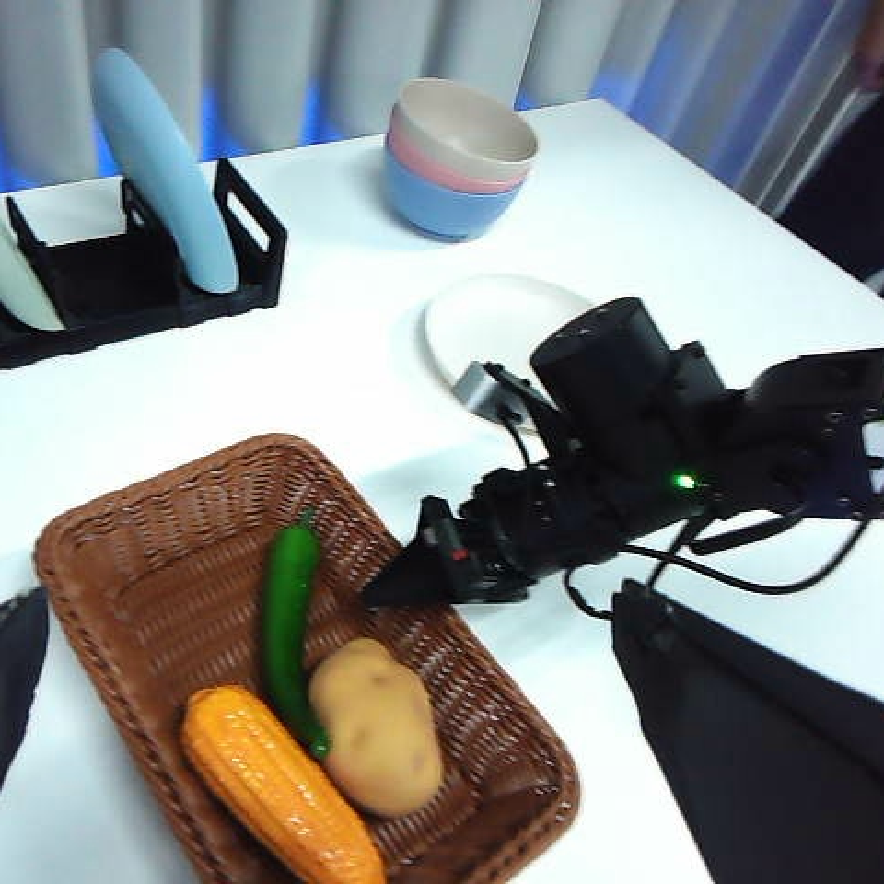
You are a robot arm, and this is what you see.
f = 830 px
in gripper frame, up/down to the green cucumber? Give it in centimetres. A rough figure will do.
down: 21 centimeters
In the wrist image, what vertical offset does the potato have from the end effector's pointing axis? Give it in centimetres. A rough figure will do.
down: 22 centimeters
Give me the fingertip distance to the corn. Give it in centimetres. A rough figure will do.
32 centimeters
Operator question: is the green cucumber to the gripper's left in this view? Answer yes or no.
yes
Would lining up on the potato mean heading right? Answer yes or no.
yes
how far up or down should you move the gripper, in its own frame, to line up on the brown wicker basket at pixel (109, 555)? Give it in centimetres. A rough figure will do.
down: 18 centimeters
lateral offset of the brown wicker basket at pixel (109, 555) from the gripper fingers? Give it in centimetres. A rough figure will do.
left: 14 centimeters
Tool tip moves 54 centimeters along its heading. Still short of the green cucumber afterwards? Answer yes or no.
no
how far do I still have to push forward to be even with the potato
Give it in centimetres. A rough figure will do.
25 centimeters
